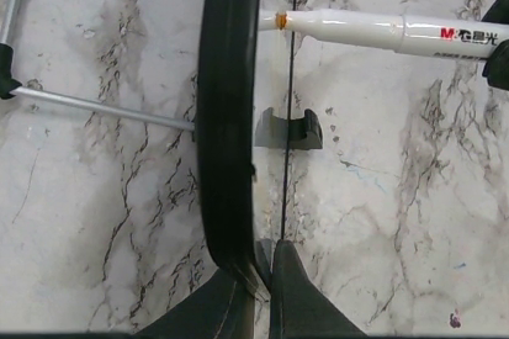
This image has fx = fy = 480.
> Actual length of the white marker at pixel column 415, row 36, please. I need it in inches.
2.2 inches.
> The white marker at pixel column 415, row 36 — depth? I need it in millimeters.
120 millimeters.
